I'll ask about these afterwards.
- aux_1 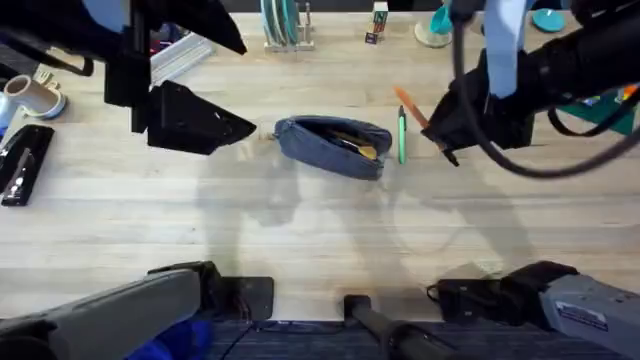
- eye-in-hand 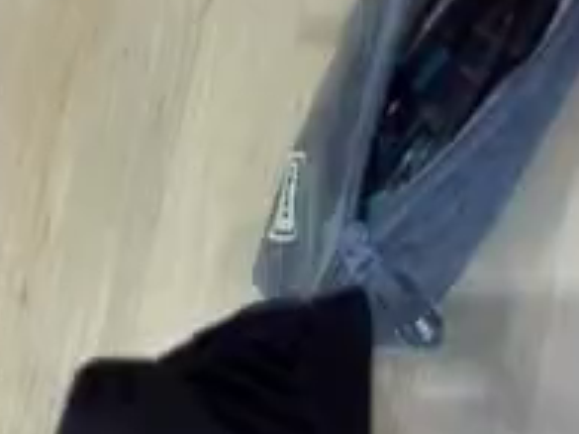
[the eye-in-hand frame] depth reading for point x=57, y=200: 51.4 centimeters
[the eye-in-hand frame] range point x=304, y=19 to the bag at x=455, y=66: 8.5 centimeters
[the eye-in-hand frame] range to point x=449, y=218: 41.0 centimeters
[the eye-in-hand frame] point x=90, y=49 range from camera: 52.4 centimeters
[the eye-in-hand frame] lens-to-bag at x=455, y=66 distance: 46.1 centimeters
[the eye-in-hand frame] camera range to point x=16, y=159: 52.1 centimeters
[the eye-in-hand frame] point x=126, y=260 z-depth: 50.4 centimeters
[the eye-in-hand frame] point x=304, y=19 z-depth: 50.9 centimeters
